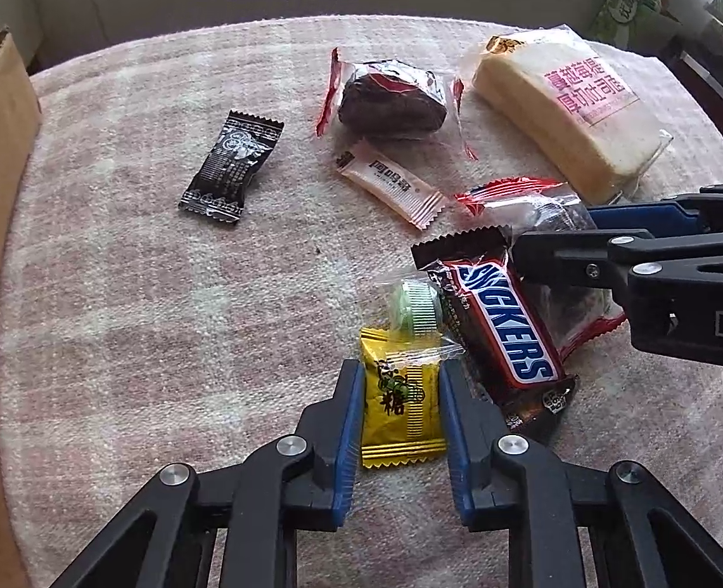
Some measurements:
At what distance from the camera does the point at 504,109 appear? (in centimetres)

Approx. 19.0 centimetres.

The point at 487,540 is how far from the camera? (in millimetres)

Approx. 108 millimetres.

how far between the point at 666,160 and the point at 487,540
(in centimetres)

Approx. 28.3 centimetres.

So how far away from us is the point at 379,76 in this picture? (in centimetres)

Approx. 14.5 centimetres.

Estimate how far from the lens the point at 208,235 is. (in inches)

Approx. 5.6 inches.

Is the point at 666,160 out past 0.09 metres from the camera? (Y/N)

Y.

